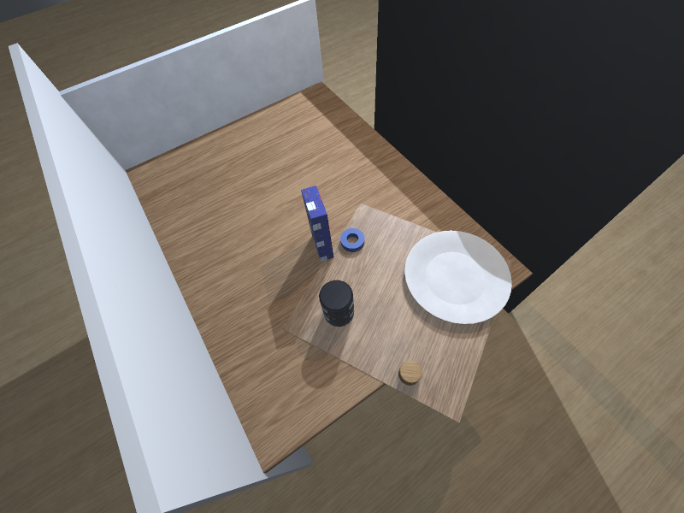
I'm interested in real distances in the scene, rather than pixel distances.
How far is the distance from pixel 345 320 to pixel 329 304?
0.263 ft

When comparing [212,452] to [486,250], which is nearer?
[212,452]

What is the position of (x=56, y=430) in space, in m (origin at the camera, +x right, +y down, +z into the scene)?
(-1.177, 0.718, 1.382)

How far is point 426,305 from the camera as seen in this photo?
791 mm

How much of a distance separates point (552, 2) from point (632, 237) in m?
1.43

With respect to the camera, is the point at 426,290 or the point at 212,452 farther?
the point at 426,290

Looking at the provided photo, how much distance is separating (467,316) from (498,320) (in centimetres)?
85.2

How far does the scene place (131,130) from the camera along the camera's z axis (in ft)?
3.36

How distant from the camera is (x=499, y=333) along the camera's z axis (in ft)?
4.85

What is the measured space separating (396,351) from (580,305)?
1.22 m

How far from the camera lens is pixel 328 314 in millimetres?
732

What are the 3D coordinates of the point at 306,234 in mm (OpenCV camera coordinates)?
(-99, -61, 937)

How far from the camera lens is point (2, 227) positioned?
6.342 ft

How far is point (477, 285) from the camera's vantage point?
826 millimetres

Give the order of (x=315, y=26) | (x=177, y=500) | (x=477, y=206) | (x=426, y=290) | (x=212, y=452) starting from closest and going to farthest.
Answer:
1. (x=177, y=500)
2. (x=212, y=452)
3. (x=426, y=290)
4. (x=315, y=26)
5. (x=477, y=206)

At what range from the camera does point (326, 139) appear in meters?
1.12

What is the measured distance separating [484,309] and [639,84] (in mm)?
564

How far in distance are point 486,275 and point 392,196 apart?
34.6 centimetres

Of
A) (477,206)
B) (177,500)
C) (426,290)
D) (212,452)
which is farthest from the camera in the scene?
(477,206)

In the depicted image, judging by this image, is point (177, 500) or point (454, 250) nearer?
point (177, 500)

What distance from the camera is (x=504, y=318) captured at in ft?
4.95

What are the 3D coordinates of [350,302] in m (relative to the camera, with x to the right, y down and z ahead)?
(0.019, 0.098, 0.714)

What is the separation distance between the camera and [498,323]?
150.0 cm
